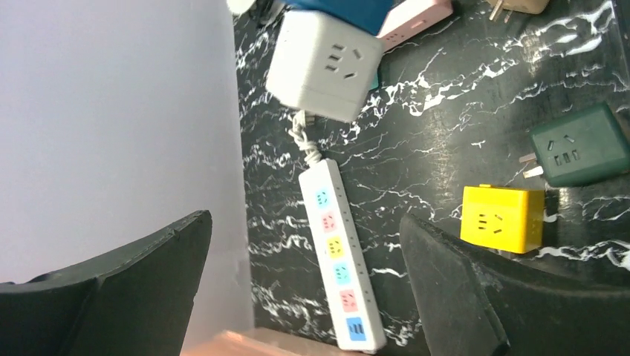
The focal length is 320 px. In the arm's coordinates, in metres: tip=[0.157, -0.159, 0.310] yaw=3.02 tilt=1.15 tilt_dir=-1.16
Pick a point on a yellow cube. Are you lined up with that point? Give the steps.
Yellow cube: at (501, 211)
Going straight down, the gripper lands at: (490, 204)
Gap right in the image ≈ 0.010 m
Gap up in the image ≈ -0.006 m
Image right, in the arm's axes = (cos(yaw), sin(yaw)) = (cos(3.02), sin(3.02)) = (-0.993, 0.121)
Image up, in the arm's axes = (-sin(yaw), cos(yaw)) = (-0.121, -0.993)
Move = gap right * image right + gap up * image up = 0.010 * (-0.993, 0.121) + (-0.006) * (-0.121, -0.993) = (-0.009, 0.007) m
Goal = tip + move = (0.157, -0.159) + (-0.009, 0.007) = (0.148, -0.152) m
Length of the move = sqrt((-0.009)^2 + 0.007^2) = 0.011 m
Lined up (within 0.02 m)? 0.011 < 0.02, so yes
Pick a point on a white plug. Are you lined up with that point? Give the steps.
White plug: at (327, 55)
Going straight down, the gripper lands at: (490, 204)
Gap right in the image ≈ -0.022 m
Gap up in the image ≈ 0.095 m
Image right, in the arm's axes = (cos(yaw), sin(yaw)) = (cos(3.02), sin(3.02)) = (-0.993, 0.121)
Image up, in the arm's axes = (-sin(yaw), cos(yaw)) = (-0.121, -0.993)
Move = gap right * image right + gap up * image up = -0.022 * (-0.993, 0.121) + 0.095 * (-0.121, -0.993) = (0.010, -0.097) m
Goal = tip + move = (0.157, -0.159) + (0.010, -0.097) = (0.167, -0.256) m
Length of the move = sqrt(0.010^2 + (-0.097)^2) = 0.098 m
Lined up (within 0.02 m)? 0.098 >= 0.02, so no
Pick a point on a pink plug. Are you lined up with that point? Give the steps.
Pink plug: at (416, 18)
Going straight down, the gripper lands at: (490, 204)
Gap right in the image ≈ -0.087 m
Gap up in the image ≈ 0.226 m
Image right, in the arm's axes = (cos(yaw), sin(yaw)) = (cos(3.02), sin(3.02)) = (-0.993, 0.121)
Image up, in the arm's axes = (-sin(yaw), cos(yaw)) = (-0.121, -0.993)
Move = gap right * image right + gap up * image up = -0.087 * (-0.993, 0.121) + 0.226 * (-0.121, -0.993) = (0.059, -0.235) m
Goal = tip + move = (0.157, -0.159) + (0.059, -0.235) = (0.216, -0.394) m
Length of the move = sqrt(0.059^2 + (-0.235)^2) = 0.242 m
Lined up (within 0.02 m)? 0.242 >= 0.02, so no
